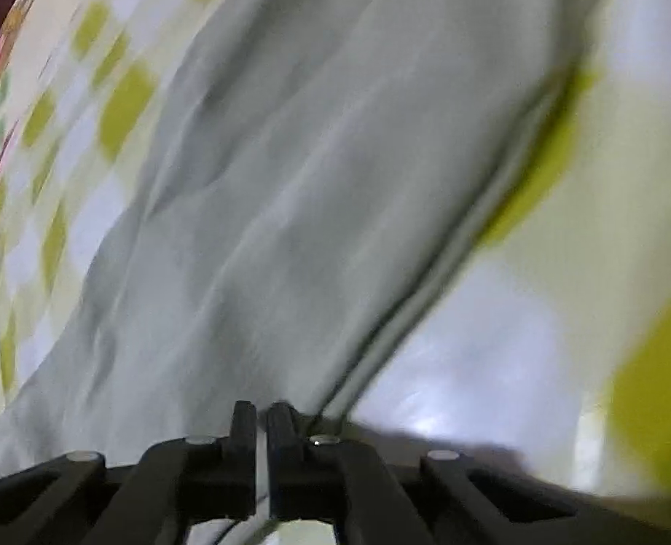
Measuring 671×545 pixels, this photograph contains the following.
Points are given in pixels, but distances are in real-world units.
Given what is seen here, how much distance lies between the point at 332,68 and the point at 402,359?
0.09m

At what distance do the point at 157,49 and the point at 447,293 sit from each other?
9.52 inches

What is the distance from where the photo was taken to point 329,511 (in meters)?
0.09

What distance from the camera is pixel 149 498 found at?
6.9 centimetres

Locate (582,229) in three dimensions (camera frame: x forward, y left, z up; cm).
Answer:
(9.5, -4.7, 0.8)

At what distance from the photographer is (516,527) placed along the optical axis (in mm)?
65

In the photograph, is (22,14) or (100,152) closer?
(100,152)

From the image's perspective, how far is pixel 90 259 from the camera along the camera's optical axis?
25.4cm

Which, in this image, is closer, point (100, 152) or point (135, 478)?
point (135, 478)

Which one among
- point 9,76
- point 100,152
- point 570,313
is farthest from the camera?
point 9,76

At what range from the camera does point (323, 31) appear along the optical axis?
0.16m

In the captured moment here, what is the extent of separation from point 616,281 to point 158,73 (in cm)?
25.1

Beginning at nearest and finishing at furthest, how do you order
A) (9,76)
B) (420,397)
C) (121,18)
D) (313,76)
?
(420,397) < (313,76) < (121,18) < (9,76)

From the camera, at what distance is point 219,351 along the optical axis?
154mm

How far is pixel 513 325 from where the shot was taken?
10.1 cm

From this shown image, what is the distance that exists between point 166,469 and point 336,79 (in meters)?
0.11

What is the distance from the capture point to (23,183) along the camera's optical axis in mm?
414

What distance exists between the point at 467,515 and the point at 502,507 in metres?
0.01

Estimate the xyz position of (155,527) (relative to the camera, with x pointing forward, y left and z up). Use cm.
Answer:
(6.2, 2.2, -3.3)

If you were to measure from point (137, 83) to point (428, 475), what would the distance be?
27.3 cm

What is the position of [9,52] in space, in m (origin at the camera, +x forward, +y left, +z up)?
(0.652, 0.470, 0.334)

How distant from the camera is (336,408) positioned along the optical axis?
129 millimetres

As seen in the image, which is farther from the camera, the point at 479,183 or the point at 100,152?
the point at 100,152
